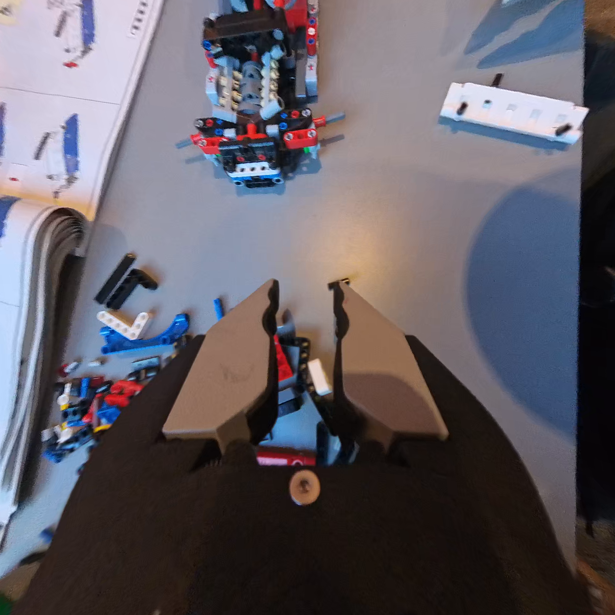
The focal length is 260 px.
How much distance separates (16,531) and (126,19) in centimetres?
45.2

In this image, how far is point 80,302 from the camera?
0.220 meters

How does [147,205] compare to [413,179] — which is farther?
[147,205]

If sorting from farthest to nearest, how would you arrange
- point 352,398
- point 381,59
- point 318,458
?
point 381,59 > point 318,458 > point 352,398

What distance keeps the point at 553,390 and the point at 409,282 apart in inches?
4.50

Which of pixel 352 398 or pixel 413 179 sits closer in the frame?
pixel 352 398

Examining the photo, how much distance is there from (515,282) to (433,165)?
0.336 ft

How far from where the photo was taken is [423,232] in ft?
0.619

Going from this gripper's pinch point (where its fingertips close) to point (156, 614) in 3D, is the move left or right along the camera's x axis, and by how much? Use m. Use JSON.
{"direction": "left", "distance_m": 0.021}

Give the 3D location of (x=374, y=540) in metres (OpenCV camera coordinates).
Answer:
(0.011, 0.039, 0.043)

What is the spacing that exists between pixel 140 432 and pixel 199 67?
296mm

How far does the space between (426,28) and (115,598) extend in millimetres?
331

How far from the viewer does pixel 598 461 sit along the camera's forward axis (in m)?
0.208

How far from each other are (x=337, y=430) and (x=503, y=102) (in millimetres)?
256

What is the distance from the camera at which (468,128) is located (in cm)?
19.1

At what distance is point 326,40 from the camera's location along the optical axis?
212mm

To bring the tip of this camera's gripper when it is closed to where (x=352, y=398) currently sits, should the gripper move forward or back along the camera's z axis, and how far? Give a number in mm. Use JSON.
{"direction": "back", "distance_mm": 81}

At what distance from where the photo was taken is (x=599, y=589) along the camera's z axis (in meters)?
0.523

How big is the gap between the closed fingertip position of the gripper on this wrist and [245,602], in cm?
12.9

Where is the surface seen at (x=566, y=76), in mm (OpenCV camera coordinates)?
(185, -165, 184)

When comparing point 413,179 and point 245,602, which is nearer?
point 245,602

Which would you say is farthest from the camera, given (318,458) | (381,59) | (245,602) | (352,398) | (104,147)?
(104,147)

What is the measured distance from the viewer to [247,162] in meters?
0.191

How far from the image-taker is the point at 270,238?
0.204 metres

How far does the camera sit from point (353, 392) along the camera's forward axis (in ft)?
0.240

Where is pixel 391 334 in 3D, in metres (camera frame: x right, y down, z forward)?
(0.030, 0.010, 0.094)

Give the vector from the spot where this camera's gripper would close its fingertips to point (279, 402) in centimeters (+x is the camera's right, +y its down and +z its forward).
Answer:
(-2.0, 8.2, 3.2)
